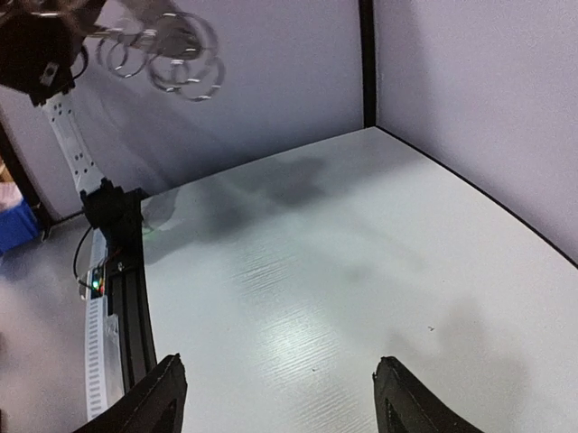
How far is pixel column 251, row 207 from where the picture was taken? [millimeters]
Estimated at 650 millimeters.
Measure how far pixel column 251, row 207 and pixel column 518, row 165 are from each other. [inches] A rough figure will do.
About 23 inches apart.
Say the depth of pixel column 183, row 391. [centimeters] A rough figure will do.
Approximately 9 centimeters.
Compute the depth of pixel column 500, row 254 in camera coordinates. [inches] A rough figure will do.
About 18 inches.
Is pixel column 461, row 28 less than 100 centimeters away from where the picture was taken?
Yes
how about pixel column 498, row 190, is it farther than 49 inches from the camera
No
